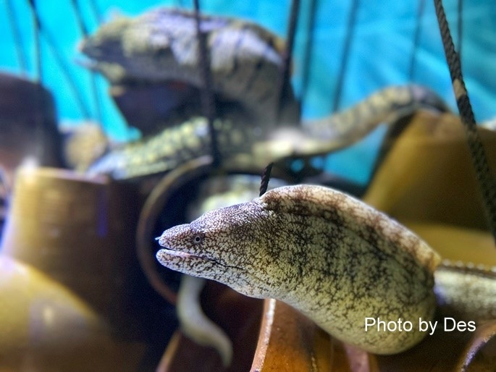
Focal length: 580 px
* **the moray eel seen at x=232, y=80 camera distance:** 29 inches
